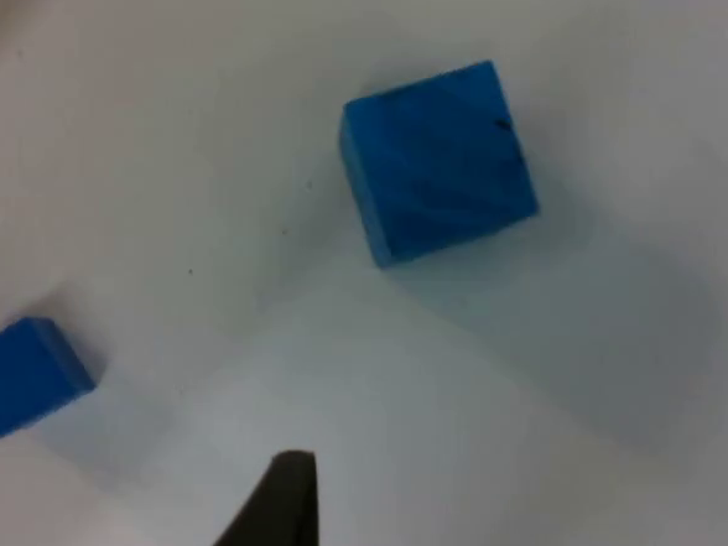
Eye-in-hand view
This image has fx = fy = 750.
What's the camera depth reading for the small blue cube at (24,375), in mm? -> 238
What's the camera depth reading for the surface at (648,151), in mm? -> 292
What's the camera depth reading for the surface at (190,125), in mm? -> 276
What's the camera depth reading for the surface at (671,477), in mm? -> 283
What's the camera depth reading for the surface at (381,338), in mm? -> 277
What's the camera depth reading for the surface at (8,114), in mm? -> 270
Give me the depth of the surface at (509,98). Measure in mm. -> 289
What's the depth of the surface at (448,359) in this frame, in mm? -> 278
